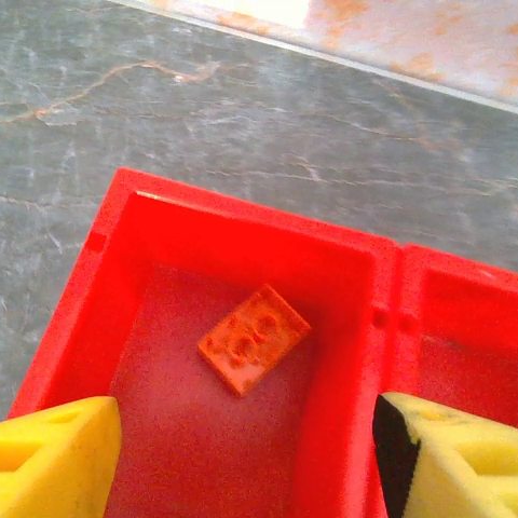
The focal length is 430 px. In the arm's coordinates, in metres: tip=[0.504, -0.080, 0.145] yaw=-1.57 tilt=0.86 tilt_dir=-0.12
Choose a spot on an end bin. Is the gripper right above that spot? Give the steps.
End bin: pixel (144, 216)
Going straight down, the gripper lands at: (209, 430)
Offset right in the image ≈ -0.033 m
Offset up in the image ≈ 0.083 m
Image right, in the arm's axes = (cos(yaw), sin(yaw)) = (cos(-1.57), sin(-1.57)) = (0.001, -1.000)
Image up, in the arm's axes = (-sin(yaw), cos(yaw)) = (1.000, 0.001)
Move = offset right * image right + offset up * image up = -0.033 * (0.001, -1.000) + 0.083 * (1.000, 0.001) = (0.083, 0.033) m
New position = tip + move = (0.504, -0.080) + (0.083, 0.033) = (0.587, -0.047) m
Distance to move = sqrt(0.083^2 + 0.033^2) = 0.089 m
Lined up (within 0.02 m)? 0.089 >= 0.02, so no
